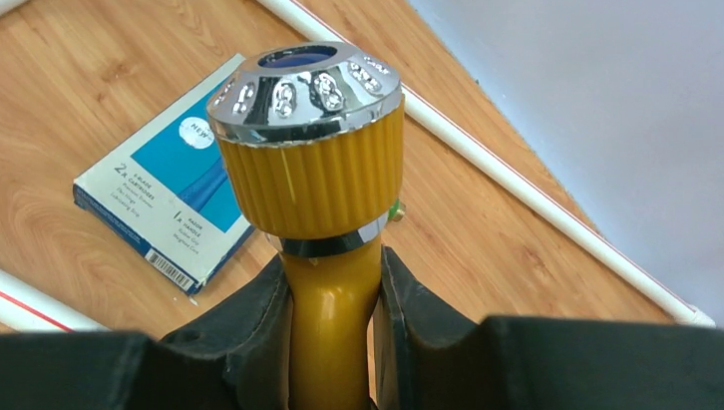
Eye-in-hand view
depth from camera for pixel (42, 349)
Roughly is fine. Spell it out. -> thirty-two millimetres
Depth estimate for pixel (311, 387), please. Roughly is fine. Spell it out. -> one hundred four millimetres
How far off is pixel (321, 133) from whoever took this picture? Roughly is fine. Spell it out. -> eighty-two millimetres
camera to pixel (319, 323) distance pls
Roughly is fine. Spell it out. -> one hundred three millimetres
Estimate the distance between the camera and pixel (492, 102). Roughly is fine. Spell it out. -> six hundred thirty millimetres
Pixel (402, 2) — depth? Roughly is fine. Spell it out. -> six hundred fourteen millimetres
